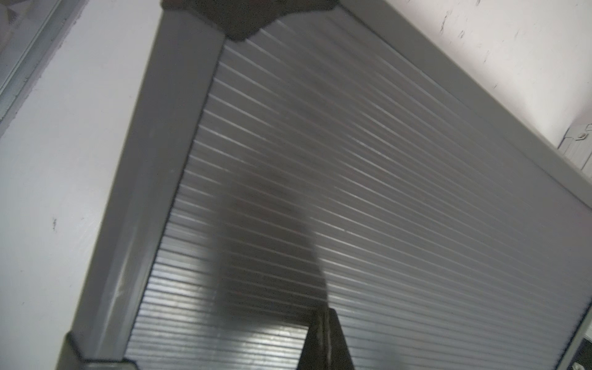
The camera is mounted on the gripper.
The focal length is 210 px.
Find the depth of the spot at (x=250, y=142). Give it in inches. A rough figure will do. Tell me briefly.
The spot at (x=250, y=142) lies at roughly 3 inches from the camera.
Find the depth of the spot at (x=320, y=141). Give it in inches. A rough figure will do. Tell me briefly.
The spot at (x=320, y=141) lies at roughly 3 inches from the camera.
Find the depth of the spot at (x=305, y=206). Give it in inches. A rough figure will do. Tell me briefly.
The spot at (x=305, y=206) lies at roughly 3 inches from the camera.
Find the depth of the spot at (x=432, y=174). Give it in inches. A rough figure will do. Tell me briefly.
The spot at (x=432, y=174) lies at roughly 4 inches from the camera.
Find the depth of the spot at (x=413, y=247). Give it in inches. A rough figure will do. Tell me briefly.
The spot at (x=413, y=247) lies at roughly 4 inches from the camera.
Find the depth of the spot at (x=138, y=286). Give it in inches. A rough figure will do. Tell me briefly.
The spot at (x=138, y=286) lies at roughly 3 inches from the camera.
